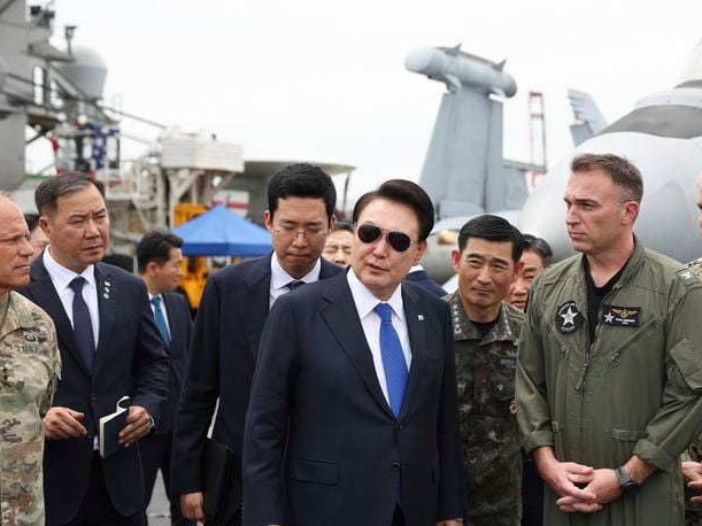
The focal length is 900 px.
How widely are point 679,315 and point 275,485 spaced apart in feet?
5.04

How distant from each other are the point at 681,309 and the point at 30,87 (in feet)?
145

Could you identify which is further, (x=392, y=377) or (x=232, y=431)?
(x=232, y=431)

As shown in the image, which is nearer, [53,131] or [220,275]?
[220,275]

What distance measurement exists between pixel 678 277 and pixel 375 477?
1.32m

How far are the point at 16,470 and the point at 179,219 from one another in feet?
66.6

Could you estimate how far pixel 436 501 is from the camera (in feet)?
10.6

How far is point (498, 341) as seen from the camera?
4141 millimetres

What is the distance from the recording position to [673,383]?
317 cm

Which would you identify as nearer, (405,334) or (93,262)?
(405,334)

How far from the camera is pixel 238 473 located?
374 cm

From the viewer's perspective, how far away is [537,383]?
3.52 meters

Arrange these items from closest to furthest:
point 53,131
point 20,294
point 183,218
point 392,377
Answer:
point 392,377
point 20,294
point 183,218
point 53,131

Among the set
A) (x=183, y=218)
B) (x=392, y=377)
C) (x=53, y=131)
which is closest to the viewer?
(x=392, y=377)

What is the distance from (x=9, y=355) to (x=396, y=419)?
55.0 inches

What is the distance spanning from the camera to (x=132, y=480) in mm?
4122

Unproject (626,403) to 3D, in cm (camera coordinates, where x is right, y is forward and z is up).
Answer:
(98, 320, -50)

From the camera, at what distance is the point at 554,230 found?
758 cm

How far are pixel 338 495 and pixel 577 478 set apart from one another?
2.85 ft

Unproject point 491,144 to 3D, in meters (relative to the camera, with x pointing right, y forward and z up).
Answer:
(3.52, 22.65, 2.99)

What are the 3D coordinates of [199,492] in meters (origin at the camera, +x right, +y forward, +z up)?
(-0.63, 3.76, -0.95)

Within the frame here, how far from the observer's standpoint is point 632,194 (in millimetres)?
3341

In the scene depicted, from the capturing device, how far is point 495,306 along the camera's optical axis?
13.7 feet
